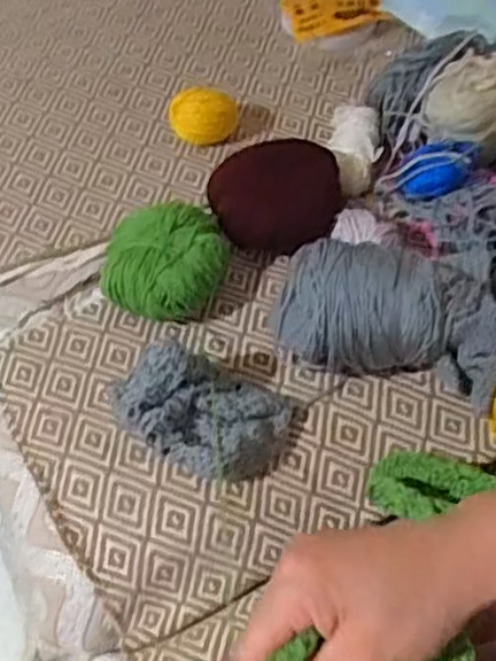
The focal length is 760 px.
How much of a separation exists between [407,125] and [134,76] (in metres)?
0.273

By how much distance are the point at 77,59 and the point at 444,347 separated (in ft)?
1.608

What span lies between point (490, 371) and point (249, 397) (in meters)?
0.165

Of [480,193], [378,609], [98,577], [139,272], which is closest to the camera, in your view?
[378,609]

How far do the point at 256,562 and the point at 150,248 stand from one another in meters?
0.233

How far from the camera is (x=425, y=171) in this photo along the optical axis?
0.613m

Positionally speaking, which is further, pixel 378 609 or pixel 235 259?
pixel 235 259

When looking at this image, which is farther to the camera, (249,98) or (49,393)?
(249,98)

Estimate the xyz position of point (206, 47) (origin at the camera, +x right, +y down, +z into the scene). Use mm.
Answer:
(-43, -287, 774)

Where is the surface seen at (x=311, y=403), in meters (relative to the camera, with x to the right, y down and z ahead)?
(0.045, 0.052, 0.544)

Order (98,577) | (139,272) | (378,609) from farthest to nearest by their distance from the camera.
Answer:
(139,272) > (98,577) > (378,609)

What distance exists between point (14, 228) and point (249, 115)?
24.9 centimetres

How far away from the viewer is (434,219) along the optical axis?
0.611 meters

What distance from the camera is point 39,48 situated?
76.8 cm

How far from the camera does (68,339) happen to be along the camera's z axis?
57.1cm

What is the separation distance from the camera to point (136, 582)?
48.8 centimetres

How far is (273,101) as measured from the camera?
743mm

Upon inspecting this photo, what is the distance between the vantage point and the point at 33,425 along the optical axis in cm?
53.1

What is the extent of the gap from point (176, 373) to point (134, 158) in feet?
0.866

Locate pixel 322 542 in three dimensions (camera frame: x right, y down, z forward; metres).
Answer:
(0.031, 0.089, 0.323)

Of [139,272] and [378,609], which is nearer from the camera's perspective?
[378,609]

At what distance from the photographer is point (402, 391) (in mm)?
558

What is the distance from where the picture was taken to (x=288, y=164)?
0.618 m
